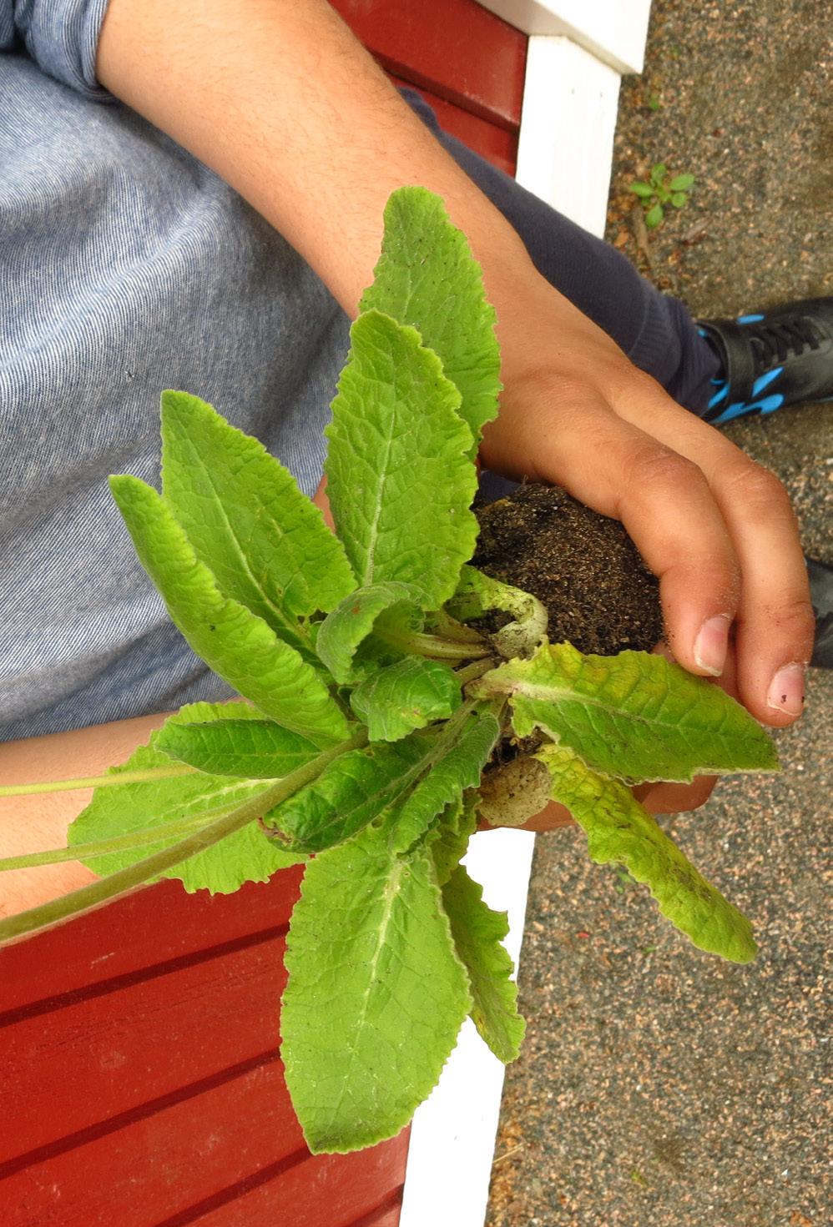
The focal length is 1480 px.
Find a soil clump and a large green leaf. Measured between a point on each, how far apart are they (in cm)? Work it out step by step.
Soil clump: pixel (570, 568), depth ≈ 45.0 cm
Large green leaf: pixel (369, 994), depth ≈ 43.2 cm
Gap across the image ≈ 13.8 cm
Depth gap = 45.0 - 43.2 = 1.8 cm
Straight-line distance = √(gap across the image² + depth gap²) = √(13.8² + 1.8²) = 13.9 cm
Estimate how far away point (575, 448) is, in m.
0.454
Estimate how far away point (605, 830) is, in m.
0.407
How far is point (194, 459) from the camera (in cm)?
41.6
